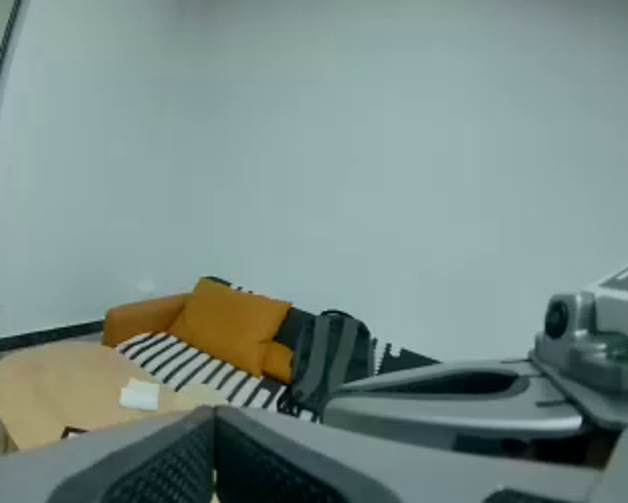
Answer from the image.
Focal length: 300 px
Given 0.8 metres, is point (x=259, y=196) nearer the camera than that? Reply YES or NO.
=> NO
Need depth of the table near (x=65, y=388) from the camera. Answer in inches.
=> Its depth is about 24.9 inches.
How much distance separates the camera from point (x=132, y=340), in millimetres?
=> The depth is 1147 millimetres.
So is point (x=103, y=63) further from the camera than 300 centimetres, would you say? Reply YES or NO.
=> NO
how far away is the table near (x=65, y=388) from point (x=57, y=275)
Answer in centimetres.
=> Around 107.6 centimetres, point to point.
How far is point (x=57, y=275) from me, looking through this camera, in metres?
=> I'd say 1.335 metres.
